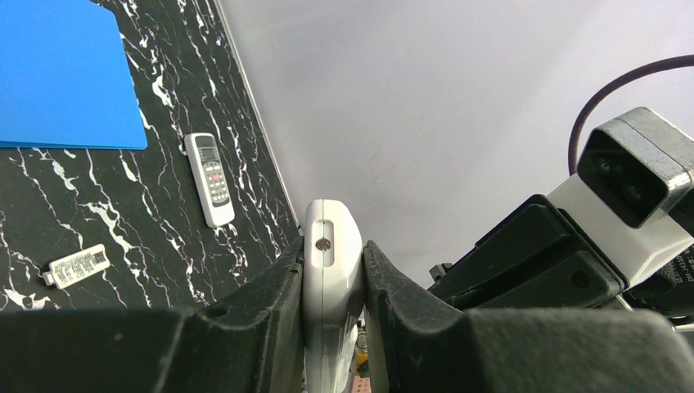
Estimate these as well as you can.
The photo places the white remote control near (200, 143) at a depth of 49.4 cm.
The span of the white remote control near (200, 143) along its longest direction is 13.5 cm.
